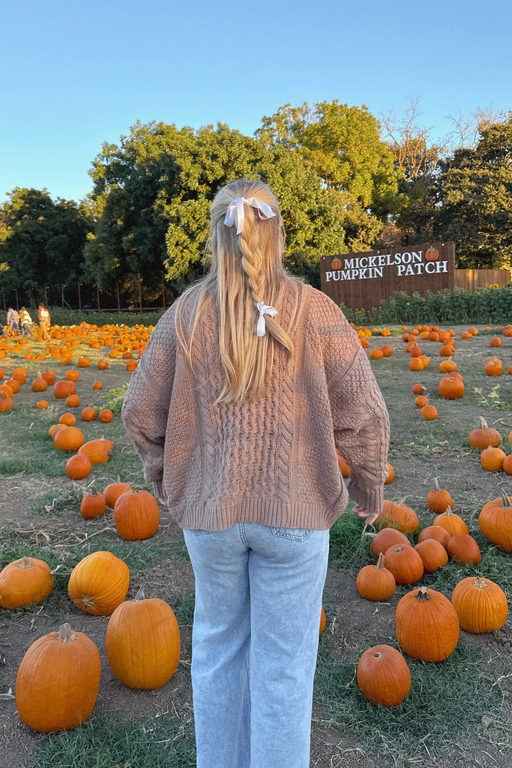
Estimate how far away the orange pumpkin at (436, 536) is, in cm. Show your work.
Endpoints: (420, 532), (449, 539)
Physical span ≈ 17.8 cm
Span in pixels = √((449 - 420)² + (539 - 532)²) = 30 px
Focal length ≈ 580 px
Depth = focal length × physical span / span in pixels = 580 × 17.8 / 30 = 344.1 cm
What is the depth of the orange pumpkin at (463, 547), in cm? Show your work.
Endpoints: (446, 550), (479, 550)
Physical span ≈ 19.4 cm
Span in pixels = 479 - 446 = 33 px
Depth = focal length × physical span / span in pixels = 580 × 19.4 / 33 = 341.0 cm
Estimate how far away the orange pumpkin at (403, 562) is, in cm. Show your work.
Endpoints: (403, 545), (403, 585)
Physical span ≈ 22.1 cm
Span in pixels = 585 - 545 = 40 px
Depth = focal length × physical span / span in pixels = 580 × 22.1 / 40 = 320.4 cm
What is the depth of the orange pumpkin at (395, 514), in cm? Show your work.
Endpoints: (376, 520), (418, 520)
Physical span ≈ 26.4 cm
Span in pixels = 418 - 376 = 42 px
Depth = focal length × physical span / span in pixels = 580 × 26.4 / 42 = 364.6 cm
